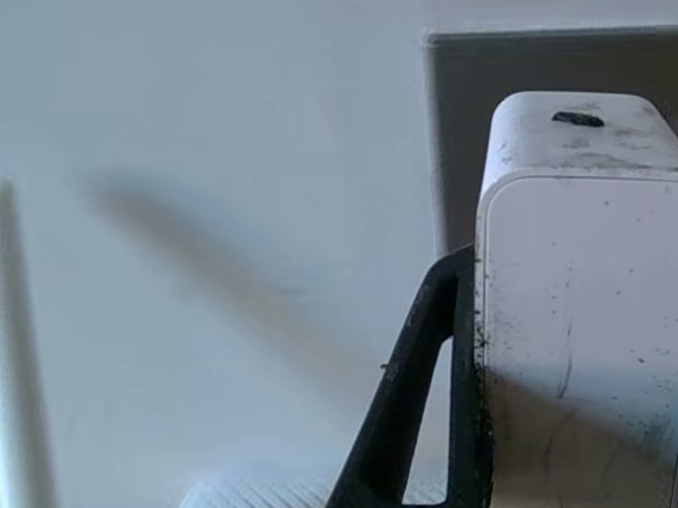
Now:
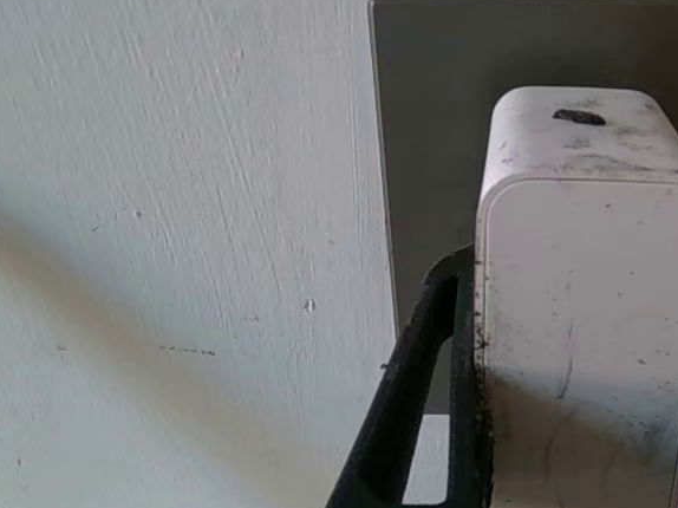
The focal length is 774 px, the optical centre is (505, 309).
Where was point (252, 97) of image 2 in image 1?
[341, 109]
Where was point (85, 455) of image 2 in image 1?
[209, 375]
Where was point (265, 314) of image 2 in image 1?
[347, 263]
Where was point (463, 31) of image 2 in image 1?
[493, 62]
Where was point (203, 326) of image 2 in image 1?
[301, 274]
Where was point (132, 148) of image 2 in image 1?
[254, 148]
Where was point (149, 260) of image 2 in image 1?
[263, 227]
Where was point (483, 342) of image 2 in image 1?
on the gripper
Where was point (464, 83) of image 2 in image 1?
[494, 97]
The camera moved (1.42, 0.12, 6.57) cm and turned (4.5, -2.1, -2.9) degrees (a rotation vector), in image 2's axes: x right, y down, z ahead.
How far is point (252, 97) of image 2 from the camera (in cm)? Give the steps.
In image 1: (341, 109)
Lens distortion: small
Corrected for the turn = (341, 109) rotated by (-4.5, 2.1, 2.9) degrees = (382, 167)
Disparity in x = 382 − 252 = 130 px
Pixels from centre = 382 − 505 = -123 px
Depth = (focal length × move right − pixels from centre × move ahead) / disparity = (774 × 1.42 − (-123) × 6.57) / 130 = (1099.08 − (-808.11)) / 130 = 1907.19 / 130 = 14.7 cm
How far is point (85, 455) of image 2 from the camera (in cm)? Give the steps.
In image 1: (209, 375)
Lens distortion: small
Corrected for the turn = (209, 375) rotated by (-4.5, 2.1, 2.9) degrees = (234, 421)
Disparity in x = 234 − 85 = 149 px
Pixels from centre = 234 − 505 = -271 px
Depth = (focal length × move right − pixels from centre × move ahead) / disparity = (774 × 1.42 − (-271) × 6.57) / 149 = (1099.08 − (-1780.47)) / 149 = 2879.55 / 149 = 19.3 cm
